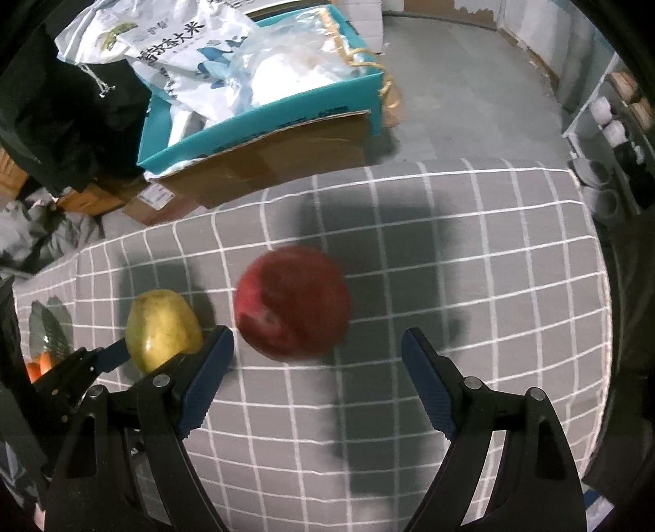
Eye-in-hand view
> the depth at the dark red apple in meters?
About 0.12 metres.
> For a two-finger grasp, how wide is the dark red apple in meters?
About 0.06 metres, judging by the image.
